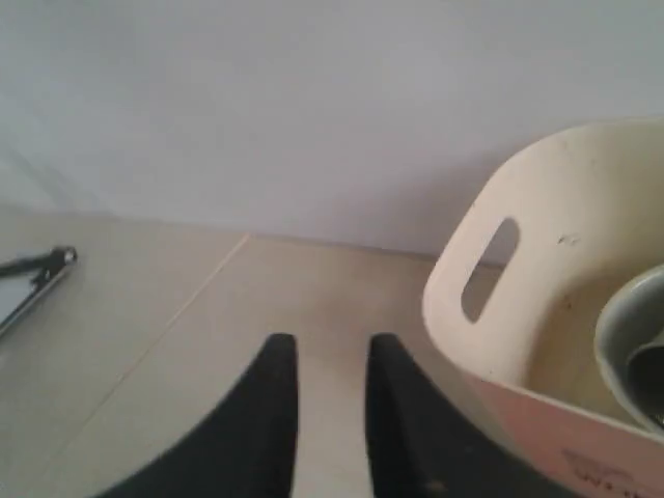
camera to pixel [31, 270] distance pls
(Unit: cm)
That's 89.6 cm.

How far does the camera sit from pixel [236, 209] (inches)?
25.3 in or so.

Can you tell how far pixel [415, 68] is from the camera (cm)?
I'd say 33.4 cm.

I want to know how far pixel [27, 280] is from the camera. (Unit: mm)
Estimated at 915 mm.

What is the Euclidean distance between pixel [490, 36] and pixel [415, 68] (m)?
The distance is about 0.056 m.

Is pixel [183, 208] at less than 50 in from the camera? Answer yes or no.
Yes

